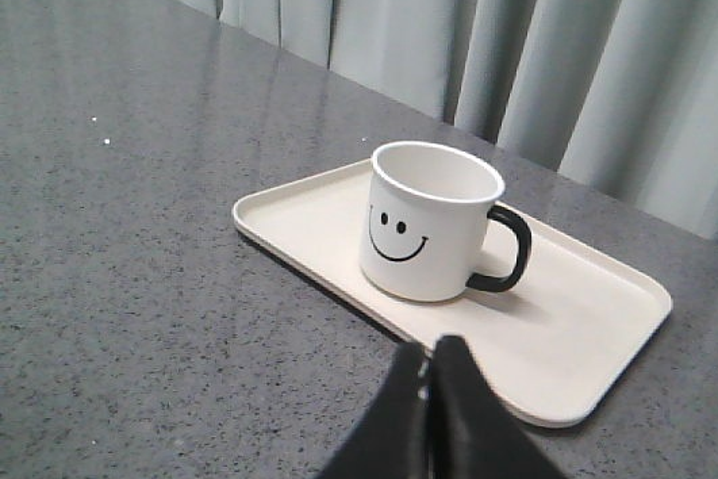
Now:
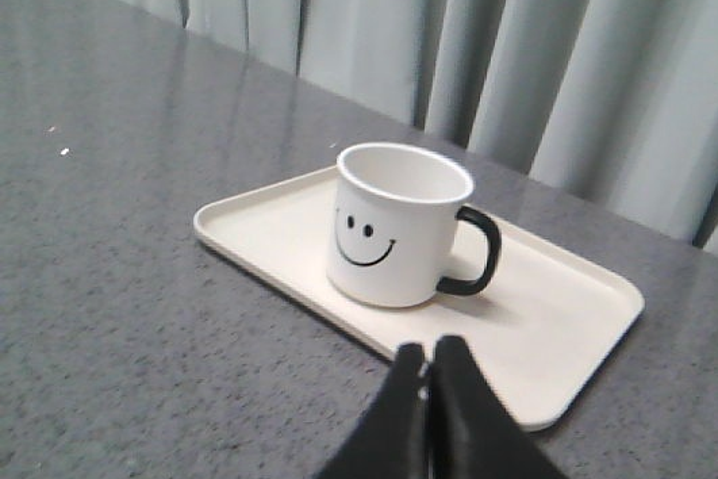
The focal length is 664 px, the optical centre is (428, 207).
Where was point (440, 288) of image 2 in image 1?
[470, 284]
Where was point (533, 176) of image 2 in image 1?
[562, 173]
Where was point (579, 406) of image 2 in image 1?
[608, 404]
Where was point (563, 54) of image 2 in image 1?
[595, 53]
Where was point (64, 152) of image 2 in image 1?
[106, 141]
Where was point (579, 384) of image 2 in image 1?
[608, 383]
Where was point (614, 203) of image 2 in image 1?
[643, 202]
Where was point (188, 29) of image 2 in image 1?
[222, 21]
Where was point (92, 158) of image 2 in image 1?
[133, 148]
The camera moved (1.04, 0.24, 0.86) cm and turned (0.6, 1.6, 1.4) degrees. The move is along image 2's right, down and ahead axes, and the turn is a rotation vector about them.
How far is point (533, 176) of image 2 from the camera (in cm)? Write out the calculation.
Same point in image 1: (562, 173)
Lens distortion: small
Corrected for the turn = (562, 173) rotated by (-0.6, -1.6, -1.4) degrees = (542, 177)
Parallax in x = 542 - 533 = 9 px, too small to triangulate
Estimated depth ≈ 74.6 cm
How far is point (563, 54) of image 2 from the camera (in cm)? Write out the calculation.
Same point in image 1: (595, 53)
Lens distortion: small
Corrected for the turn = (595, 53) rotated by (-0.6, -1.6, -1.4) degrees = (571, 58)
Parallax in x = 571 - 563 = 8 px, too small to triangulate
Estimated depth ≈ 70.2 cm
